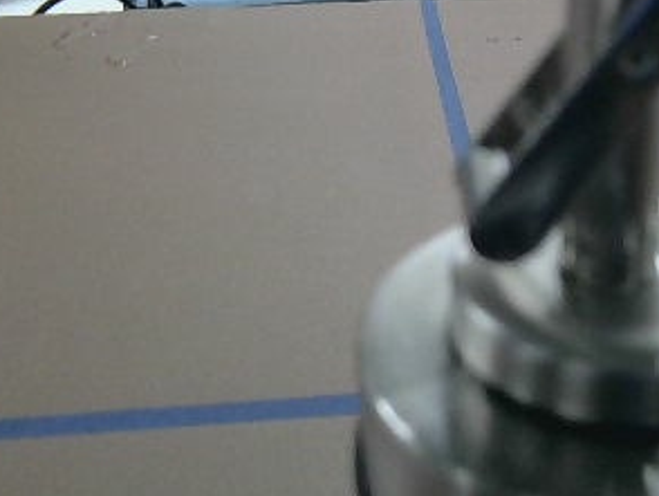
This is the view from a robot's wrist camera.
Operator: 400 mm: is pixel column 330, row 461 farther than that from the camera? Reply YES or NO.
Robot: NO
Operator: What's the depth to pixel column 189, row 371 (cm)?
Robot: 36 cm
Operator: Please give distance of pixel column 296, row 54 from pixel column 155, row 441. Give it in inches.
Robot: 13 in
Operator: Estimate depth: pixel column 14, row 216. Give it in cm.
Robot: 46 cm
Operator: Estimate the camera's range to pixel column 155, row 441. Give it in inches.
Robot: 13 in
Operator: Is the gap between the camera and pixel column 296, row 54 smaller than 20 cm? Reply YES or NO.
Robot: NO
